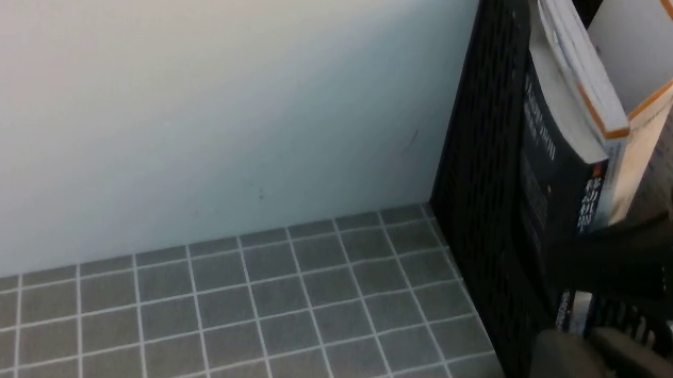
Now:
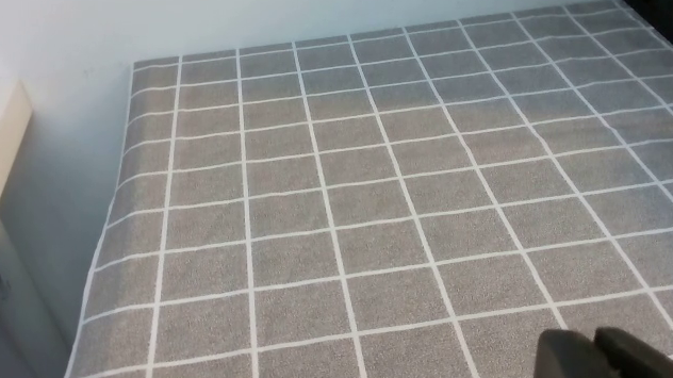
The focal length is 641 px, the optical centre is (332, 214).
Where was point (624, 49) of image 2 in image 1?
[422, 280]
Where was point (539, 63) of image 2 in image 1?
[351, 297]
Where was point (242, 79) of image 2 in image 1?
[78, 315]
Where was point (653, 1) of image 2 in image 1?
[450, 226]
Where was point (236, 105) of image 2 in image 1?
[72, 358]
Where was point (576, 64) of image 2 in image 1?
[381, 301]
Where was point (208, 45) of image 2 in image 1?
[44, 265]
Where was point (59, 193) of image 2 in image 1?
out of view
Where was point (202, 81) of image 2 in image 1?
[38, 318]
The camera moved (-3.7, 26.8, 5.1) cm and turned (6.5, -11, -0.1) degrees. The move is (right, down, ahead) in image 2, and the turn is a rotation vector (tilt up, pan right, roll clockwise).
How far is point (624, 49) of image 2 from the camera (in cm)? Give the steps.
Same point in image 1: (422, 280)
Lens distortion: small
Corrected for the turn = (422, 280) rotated by (-6.5, 11, 0.1) degrees = (556, 360)
Shift in y = 360 - 49 = 311 px
Pixels from centre = 360 - 214 = 146 px
Depth = (focal length * move down - pixels from centre * move ahead) / shift = (641 * 26.8 - 146 * 5.1) / 311 = (17178.8 - 744.6) / 311 = 16434.2 / 311 = 52.8 cm
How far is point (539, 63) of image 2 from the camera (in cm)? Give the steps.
Same point in image 1: (351, 297)
Lens distortion: small
Corrected for the turn = (351, 297) rotated by (-6.5, 11, 0.1) degrees = (478, 376)
Shift in y = 376 - 63 = 313 px
Pixels from centre = 376 - 214 = 162 px
Depth = (focal length * move down - pixels from centre * move ahead) / shift = (641 * 26.8 - 162 * 5.1) / 313 = (17178.8 - 826.2) / 313 = 16352.6 / 313 = 52.2 cm
